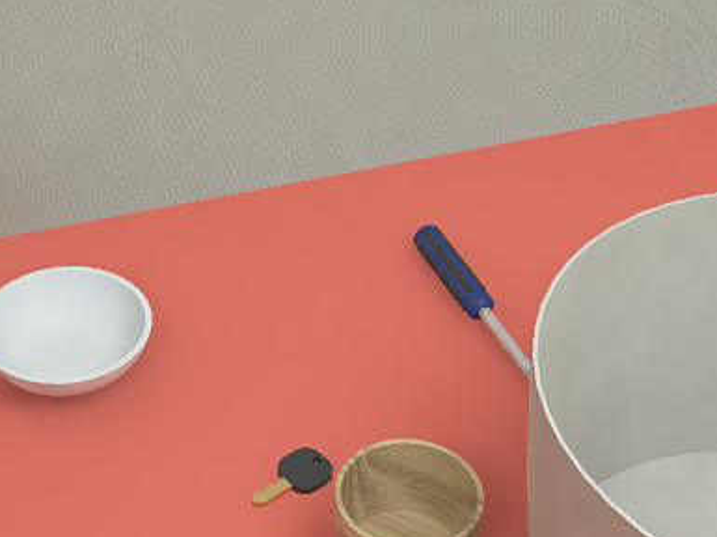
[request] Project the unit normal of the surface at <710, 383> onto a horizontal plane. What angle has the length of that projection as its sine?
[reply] Roughly 82°.
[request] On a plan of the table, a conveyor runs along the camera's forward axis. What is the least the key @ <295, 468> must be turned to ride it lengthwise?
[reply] Roughly 46°.
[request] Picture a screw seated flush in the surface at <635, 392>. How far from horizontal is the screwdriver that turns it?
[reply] Roughly 7°.
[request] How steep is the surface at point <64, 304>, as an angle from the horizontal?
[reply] Roughly 48°.
